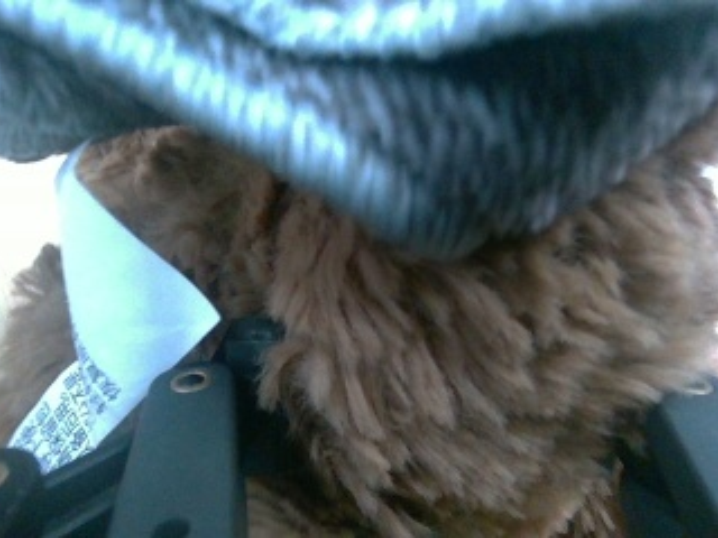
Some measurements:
[INFO] camera depth of the spot at (703, 207): 7.1 centimetres
[INFO] distance the spot at (488, 465) to the spot at (703, 207): 5.0 centimetres
[INFO] sensor-to-spot at (16, 198) distance: 29.3 centimetres
[INFO] the spot at (205, 411) depth from viewpoint: 6.6 centimetres
[INFO] camera depth of the spot at (517, 409): 6.9 centimetres
